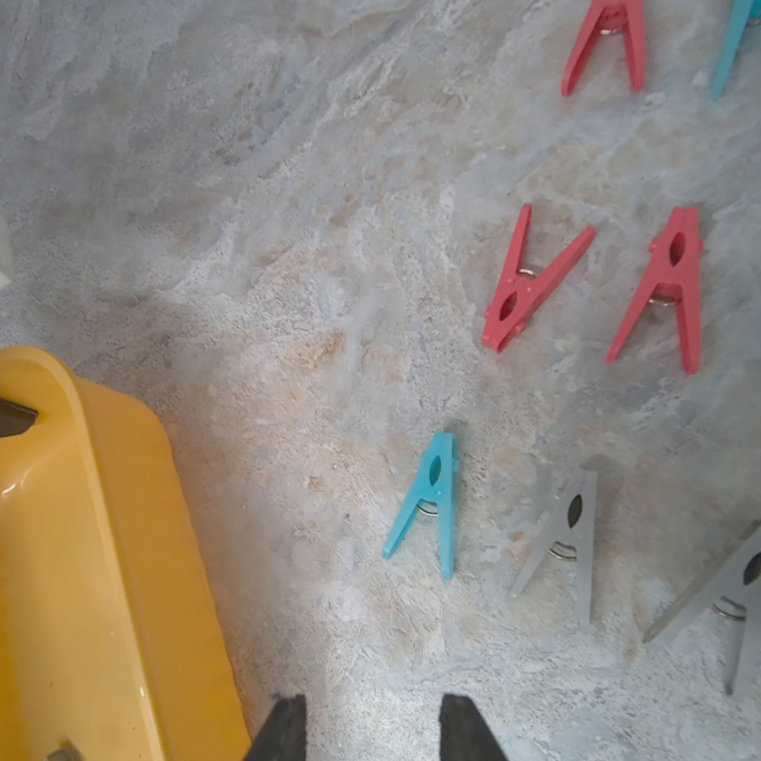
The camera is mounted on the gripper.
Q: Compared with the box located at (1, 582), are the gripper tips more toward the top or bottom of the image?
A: The gripper tips are closer to the bottom edge than the box located at (1, 582).
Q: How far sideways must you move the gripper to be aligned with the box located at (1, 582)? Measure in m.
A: 0.222 m left.
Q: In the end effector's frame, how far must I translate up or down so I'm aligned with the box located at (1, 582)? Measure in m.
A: It's 0.110 m down.
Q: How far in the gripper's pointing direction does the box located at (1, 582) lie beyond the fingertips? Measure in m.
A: Looks like 0.157 m.
